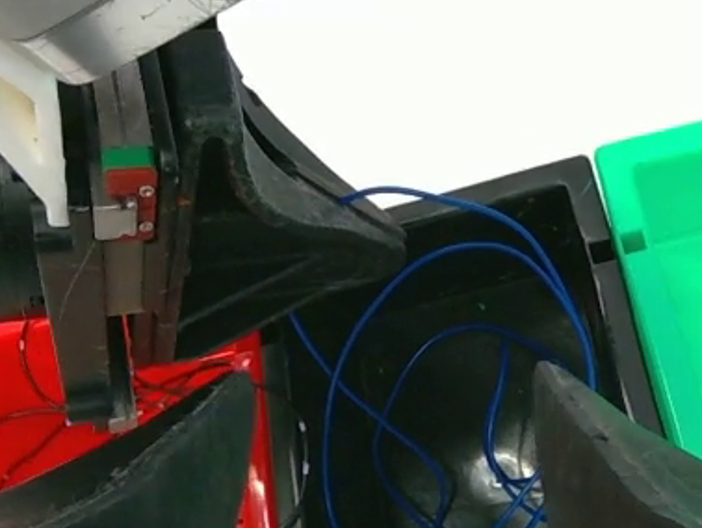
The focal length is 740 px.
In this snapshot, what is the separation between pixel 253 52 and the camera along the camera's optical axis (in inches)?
15.71

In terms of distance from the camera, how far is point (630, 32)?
12.88 inches

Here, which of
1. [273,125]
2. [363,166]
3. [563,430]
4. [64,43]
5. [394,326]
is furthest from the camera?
[363,166]

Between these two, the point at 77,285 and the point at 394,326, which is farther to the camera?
the point at 394,326

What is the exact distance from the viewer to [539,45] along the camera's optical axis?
0.341 meters

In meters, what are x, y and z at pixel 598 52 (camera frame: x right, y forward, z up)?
(0.114, 0.329, 0.096)

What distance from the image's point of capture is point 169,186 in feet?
0.414

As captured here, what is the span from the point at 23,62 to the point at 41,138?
0.047ft

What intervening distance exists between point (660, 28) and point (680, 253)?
111 millimetres

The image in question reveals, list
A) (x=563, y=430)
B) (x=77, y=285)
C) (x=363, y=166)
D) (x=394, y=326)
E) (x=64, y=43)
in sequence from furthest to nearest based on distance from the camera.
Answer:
1. (x=363, y=166)
2. (x=394, y=326)
3. (x=77, y=285)
4. (x=563, y=430)
5. (x=64, y=43)

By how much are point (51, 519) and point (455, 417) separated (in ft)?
0.761

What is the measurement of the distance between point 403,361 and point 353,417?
0.112ft

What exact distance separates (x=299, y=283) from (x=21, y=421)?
14.6 cm

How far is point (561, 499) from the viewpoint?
0.401 ft

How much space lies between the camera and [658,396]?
0.668ft

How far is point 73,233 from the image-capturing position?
0.419 ft

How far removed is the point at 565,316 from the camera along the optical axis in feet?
0.954

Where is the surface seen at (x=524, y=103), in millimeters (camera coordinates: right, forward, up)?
(80, 334, 74)

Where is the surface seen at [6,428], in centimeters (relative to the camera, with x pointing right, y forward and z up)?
(-12.9, 28.5, -6.2)

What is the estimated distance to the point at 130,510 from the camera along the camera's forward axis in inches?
3.53

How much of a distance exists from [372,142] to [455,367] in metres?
0.119

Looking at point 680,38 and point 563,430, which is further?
point 680,38

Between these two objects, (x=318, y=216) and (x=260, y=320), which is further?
(x=260, y=320)
